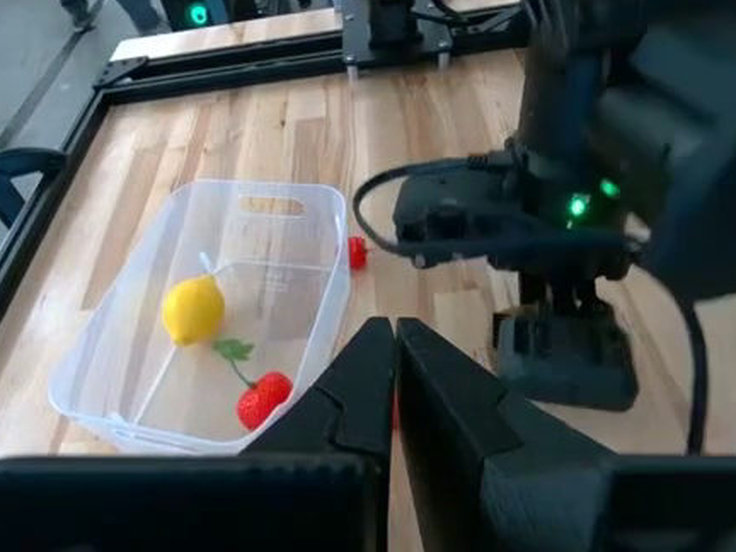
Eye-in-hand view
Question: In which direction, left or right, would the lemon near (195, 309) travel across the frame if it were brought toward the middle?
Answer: right

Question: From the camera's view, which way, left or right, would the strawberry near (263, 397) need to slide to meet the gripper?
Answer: right

